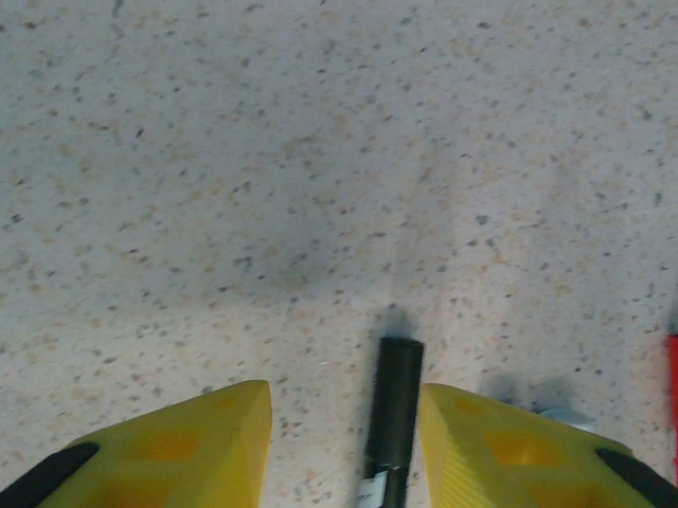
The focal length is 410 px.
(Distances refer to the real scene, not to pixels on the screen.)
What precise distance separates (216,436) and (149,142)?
3.97 inches

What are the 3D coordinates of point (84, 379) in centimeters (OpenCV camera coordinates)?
(-8.0, 4.0, 12.9)

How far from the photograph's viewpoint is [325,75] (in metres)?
0.139

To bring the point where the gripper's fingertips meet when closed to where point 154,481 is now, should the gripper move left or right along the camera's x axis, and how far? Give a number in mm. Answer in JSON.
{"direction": "left", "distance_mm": 27}

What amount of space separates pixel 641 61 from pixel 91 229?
0.205 metres

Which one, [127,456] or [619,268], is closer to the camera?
[127,456]

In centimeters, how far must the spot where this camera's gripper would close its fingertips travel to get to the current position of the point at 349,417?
5.1

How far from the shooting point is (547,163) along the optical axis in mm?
150

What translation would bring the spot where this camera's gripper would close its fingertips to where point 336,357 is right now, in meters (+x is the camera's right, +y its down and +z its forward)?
(-0.002, 0.001, 0.046)

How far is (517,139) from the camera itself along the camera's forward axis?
14.8 centimetres

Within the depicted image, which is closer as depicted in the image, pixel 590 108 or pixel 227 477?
pixel 227 477

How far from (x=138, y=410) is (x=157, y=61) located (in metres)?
0.112

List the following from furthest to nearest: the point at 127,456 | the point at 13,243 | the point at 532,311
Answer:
the point at 532,311, the point at 13,243, the point at 127,456

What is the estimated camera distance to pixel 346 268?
5.50 inches

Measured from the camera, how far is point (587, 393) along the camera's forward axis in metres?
0.151

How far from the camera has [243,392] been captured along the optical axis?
8.3 centimetres

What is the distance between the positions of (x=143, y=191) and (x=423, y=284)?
97 millimetres

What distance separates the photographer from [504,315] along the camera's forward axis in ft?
0.483

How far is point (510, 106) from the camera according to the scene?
148 mm

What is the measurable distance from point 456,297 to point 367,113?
71 millimetres

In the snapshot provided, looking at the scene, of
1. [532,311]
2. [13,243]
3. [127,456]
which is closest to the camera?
[127,456]

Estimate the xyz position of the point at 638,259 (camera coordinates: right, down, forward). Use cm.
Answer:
(11.3, 0.2, 15.4)

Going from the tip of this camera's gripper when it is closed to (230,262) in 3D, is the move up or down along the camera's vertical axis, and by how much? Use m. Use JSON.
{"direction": "up", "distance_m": 0.031}

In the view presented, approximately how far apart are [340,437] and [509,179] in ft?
0.354

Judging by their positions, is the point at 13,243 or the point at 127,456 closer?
the point at 127,456

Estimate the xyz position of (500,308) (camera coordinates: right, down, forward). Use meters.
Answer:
(0.058, 0.020, 0.147)

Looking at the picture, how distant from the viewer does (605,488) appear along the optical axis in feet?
0.177
